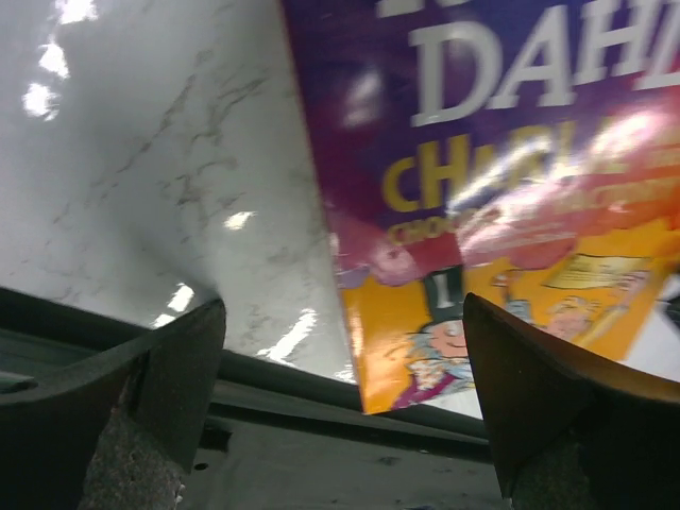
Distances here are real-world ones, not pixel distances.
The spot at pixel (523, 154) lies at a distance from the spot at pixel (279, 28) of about 7.5 cm.
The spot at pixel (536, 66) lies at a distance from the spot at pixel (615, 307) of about 11.7 cm.
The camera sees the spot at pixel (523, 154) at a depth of 12.0 cm.
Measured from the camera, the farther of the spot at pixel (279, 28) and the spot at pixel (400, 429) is the spot at pixel (400, 429).
